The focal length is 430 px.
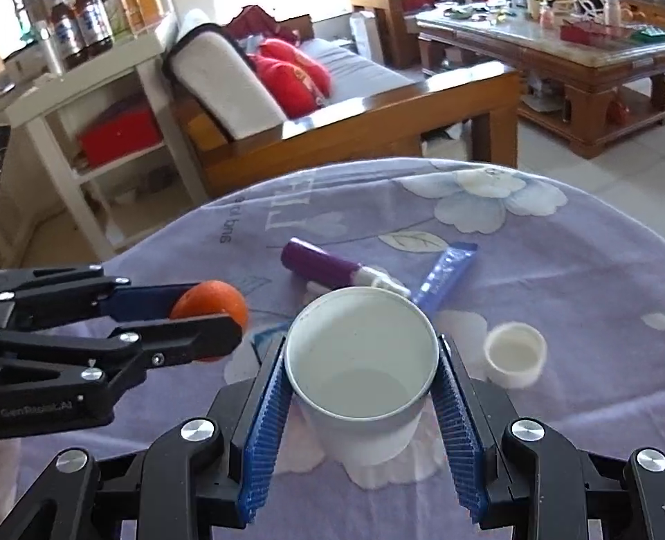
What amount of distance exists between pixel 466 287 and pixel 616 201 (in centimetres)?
143.2

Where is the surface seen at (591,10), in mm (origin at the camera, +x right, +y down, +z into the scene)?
(1252, -1260, 1522)

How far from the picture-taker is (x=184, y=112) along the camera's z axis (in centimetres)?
88.9

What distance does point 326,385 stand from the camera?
112 millimetres

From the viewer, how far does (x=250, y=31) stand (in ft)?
7.205

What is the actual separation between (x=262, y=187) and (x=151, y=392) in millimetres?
231

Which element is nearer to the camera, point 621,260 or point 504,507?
point 504,507

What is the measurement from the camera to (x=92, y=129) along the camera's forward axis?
980 mm

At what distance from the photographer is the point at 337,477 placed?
20.3 cm

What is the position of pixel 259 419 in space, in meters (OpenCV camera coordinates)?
(-0.016, 0.032, 0.088)

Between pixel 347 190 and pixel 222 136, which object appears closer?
pixel 347 190

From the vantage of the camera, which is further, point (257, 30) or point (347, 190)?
point (257, 30)

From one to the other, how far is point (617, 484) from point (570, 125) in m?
1.917

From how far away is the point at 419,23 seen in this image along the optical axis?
85.20 inches

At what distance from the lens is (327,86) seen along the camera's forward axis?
1.570 metres

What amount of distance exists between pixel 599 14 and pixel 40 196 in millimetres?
3255

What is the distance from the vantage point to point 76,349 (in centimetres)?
13.4

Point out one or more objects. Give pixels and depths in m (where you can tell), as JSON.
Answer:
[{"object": "cluttered coffee table", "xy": [554, 44], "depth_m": 1.414}, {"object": "wooden sofa", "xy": [354, 117], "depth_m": 0.906}, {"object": "bottle", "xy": [324, 263], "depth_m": 0.300}, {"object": "cap", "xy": [515, 353], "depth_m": 0.226}, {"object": "orange", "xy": [210, 304]}, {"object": "white paper cup", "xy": [360, 374], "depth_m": 0.114}]
